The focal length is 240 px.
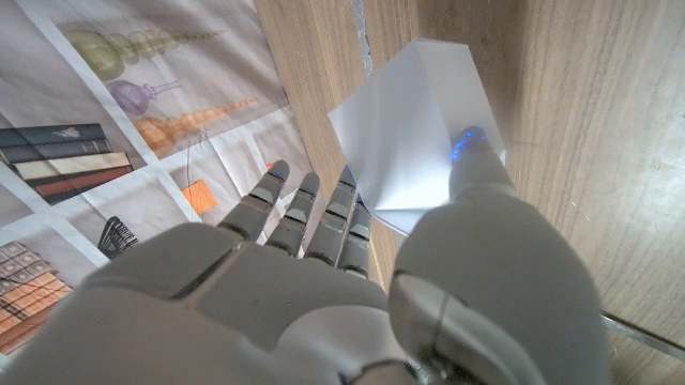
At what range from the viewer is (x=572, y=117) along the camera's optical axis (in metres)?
0.202

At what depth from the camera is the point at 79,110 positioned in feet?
1.082

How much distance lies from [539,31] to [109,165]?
54.2cm

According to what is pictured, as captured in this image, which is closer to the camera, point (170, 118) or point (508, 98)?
point (508, 98)

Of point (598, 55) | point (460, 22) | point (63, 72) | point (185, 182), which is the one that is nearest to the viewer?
point (598, 55)

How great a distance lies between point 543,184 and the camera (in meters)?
0.245

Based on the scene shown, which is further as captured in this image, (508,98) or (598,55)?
(508,98)

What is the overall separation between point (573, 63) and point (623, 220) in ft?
0.451

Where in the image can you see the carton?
[412,140]

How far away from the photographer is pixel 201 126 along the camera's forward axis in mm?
425

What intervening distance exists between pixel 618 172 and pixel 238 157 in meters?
0.526

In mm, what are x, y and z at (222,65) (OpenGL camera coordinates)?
(-220, 220, -422)

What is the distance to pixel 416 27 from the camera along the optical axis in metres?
0.254

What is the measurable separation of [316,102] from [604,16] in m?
0.375

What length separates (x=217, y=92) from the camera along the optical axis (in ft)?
1.398

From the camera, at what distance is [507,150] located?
0.824ft

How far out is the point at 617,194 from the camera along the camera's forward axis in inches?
8.12

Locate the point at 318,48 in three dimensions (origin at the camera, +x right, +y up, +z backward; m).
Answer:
(-0.044, 0.220, -0.374)
